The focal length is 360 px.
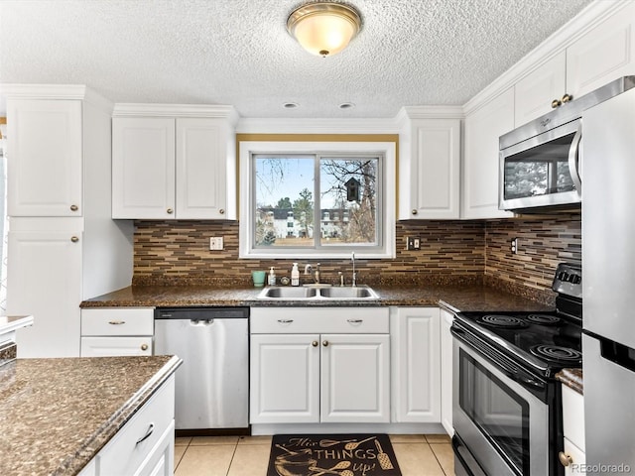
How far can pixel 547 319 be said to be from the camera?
5.81ft

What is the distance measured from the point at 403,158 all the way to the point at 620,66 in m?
1.53

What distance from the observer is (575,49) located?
1.55m

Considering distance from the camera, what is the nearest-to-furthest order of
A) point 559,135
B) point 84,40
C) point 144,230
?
1. point 559,135
2. point 84,40
3. point 144,230

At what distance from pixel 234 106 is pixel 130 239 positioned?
52.4 inches

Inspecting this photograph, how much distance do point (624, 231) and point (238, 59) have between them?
1.81 metres

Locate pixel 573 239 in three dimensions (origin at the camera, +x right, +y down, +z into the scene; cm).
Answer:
(138, 1, 195)

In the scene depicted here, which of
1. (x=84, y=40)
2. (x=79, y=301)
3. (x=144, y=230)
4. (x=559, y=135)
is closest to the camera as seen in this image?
(x=559, y=135)

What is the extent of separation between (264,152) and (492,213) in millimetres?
1779

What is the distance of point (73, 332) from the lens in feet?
7.39

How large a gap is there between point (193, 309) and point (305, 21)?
1713mm

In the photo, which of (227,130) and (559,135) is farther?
(227,130)

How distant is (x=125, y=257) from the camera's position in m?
2.80

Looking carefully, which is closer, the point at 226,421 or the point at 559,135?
the point at 559,135

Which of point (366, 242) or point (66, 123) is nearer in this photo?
point (66, 123)

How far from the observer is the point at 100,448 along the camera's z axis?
734mm

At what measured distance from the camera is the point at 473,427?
5.50ft

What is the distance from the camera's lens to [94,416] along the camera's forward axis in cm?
82

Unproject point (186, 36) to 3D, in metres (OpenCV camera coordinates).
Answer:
(-0.61, -0.93, 1.68)

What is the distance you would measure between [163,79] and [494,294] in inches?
101

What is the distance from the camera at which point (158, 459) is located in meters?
1.06

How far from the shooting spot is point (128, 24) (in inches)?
62.7

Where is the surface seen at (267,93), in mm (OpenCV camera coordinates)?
(-325, -937, 2359)
